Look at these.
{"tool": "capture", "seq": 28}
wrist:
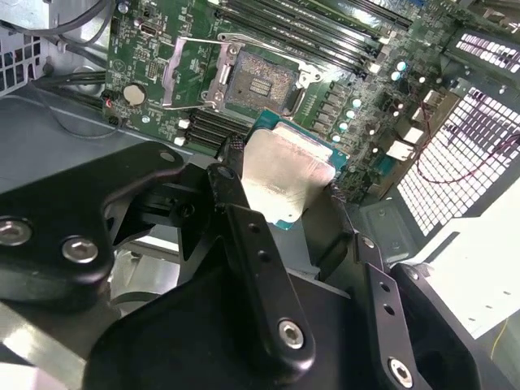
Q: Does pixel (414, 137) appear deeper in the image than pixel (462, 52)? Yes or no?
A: yes
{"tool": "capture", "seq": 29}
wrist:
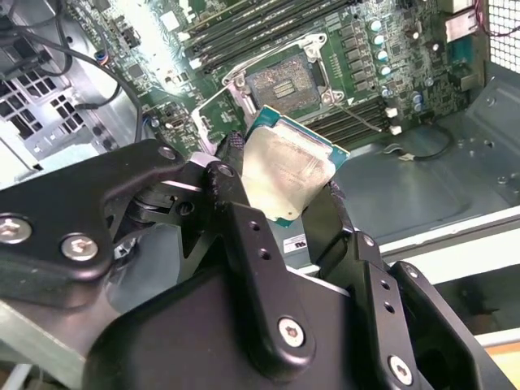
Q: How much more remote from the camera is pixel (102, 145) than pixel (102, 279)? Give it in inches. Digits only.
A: 8.3
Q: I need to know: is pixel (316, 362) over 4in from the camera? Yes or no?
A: no
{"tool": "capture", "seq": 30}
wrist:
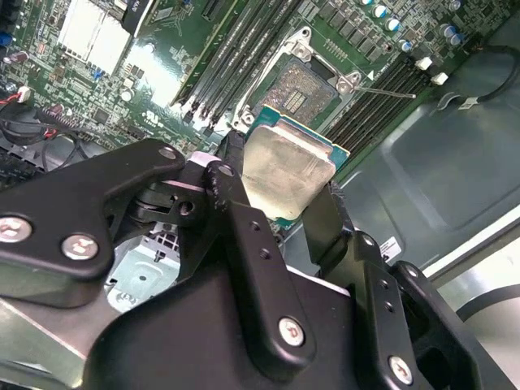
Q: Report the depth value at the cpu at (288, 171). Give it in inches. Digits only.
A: 5.7
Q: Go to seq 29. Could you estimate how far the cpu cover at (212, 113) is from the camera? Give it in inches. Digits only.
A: 12.8
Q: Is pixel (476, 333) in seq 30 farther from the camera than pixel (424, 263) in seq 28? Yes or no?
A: yes
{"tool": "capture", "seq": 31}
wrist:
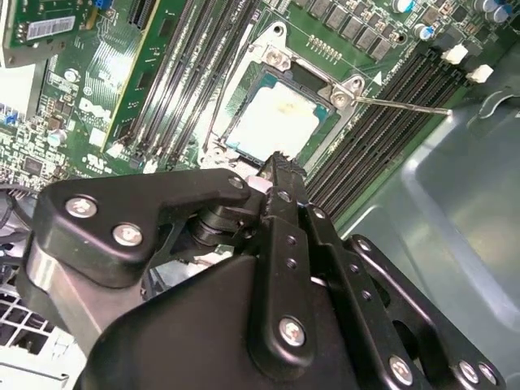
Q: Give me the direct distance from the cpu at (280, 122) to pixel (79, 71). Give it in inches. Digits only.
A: 4.8
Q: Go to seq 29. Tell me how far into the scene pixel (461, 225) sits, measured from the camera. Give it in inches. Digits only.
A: 8.4
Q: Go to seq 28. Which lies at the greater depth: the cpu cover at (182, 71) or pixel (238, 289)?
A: cpu cover at (182, 71)
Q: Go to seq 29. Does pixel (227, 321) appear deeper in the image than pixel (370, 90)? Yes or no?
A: no
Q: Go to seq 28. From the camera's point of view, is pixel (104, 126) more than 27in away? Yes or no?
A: no
